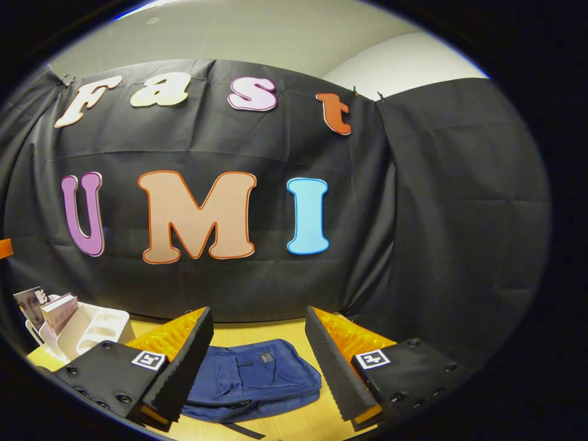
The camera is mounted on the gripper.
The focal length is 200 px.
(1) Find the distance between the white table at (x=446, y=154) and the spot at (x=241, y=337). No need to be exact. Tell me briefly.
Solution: I can't spot any white table.
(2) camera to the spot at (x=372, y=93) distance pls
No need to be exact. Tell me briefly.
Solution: The depth of the spot at (x=372, y=93) is 86 cm.
